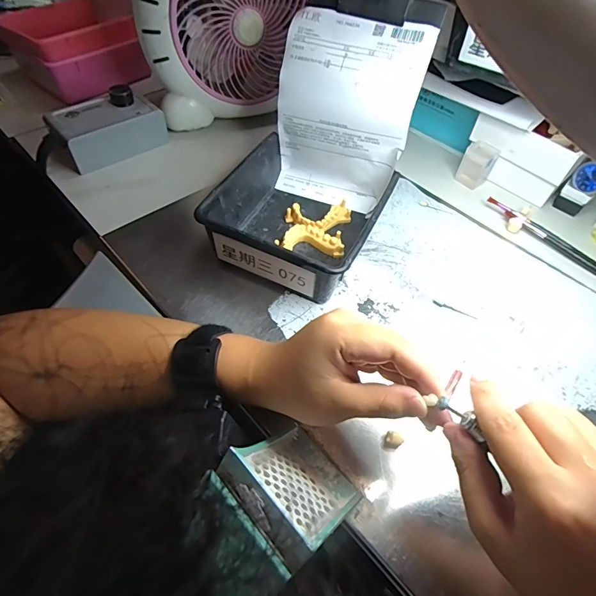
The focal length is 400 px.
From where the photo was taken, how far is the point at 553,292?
437 millimetres

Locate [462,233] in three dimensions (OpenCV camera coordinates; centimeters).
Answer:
(20.3, -7.9, 48.9)

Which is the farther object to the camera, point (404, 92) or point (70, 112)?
point (70, 112)

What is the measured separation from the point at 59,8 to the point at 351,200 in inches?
22.98

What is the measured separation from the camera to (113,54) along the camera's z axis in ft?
2.051

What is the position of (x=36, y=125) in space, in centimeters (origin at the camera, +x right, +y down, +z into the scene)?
(-36.5, -24.0, 55.1)

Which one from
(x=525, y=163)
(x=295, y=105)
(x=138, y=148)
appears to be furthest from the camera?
(x=138, y=148)

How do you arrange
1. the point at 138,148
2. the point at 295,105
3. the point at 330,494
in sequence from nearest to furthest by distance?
the point at 330,494, the point at 295,105, the point at 138,148

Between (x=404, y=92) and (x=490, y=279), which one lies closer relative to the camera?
(x=404, y=92)

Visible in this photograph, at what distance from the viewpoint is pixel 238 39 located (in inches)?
20.37

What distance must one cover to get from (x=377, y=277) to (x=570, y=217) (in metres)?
0.301

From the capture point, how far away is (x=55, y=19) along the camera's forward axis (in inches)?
25.17

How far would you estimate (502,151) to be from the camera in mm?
521

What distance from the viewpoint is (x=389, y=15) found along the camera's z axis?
1.269 feet

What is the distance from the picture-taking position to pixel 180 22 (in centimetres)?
49.3

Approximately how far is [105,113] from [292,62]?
0.865ft

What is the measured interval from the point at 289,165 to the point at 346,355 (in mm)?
339

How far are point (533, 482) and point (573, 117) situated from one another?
0.163 metres

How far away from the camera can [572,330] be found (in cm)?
40.5

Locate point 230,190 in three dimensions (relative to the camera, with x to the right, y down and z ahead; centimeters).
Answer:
(-7.2, -11.5, 42.3)

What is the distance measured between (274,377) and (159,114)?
0.447 meters

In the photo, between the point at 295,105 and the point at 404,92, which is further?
the point at 295,105

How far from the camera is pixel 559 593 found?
0.192 metres
